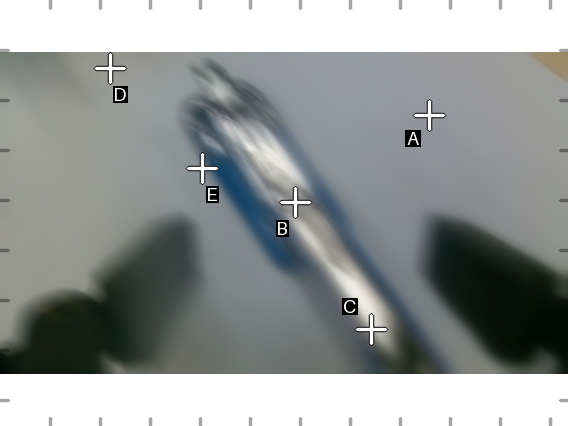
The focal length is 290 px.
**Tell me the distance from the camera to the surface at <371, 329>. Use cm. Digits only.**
12.3

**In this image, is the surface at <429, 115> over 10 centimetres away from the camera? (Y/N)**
Y

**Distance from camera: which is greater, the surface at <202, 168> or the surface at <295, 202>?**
surface at <202, 168>

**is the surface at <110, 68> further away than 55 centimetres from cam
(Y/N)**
N

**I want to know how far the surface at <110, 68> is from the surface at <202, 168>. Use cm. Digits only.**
13.2

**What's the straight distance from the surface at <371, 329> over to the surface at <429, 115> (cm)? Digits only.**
15.4

